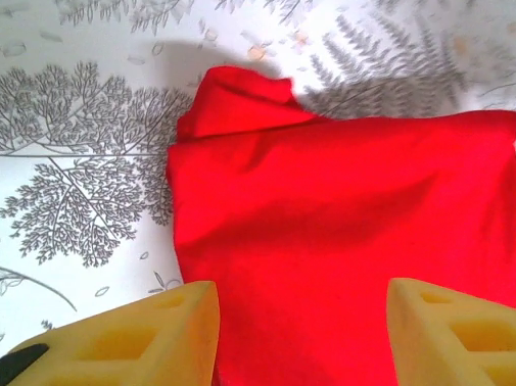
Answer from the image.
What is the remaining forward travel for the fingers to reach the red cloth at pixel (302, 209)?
9.1 cm ahead.
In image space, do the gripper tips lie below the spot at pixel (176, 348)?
No.
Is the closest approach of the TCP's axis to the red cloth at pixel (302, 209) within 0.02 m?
no
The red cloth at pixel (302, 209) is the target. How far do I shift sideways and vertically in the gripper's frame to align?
Move 0.1 cm right and 3.7 cm down.
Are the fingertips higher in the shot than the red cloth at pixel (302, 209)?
No.
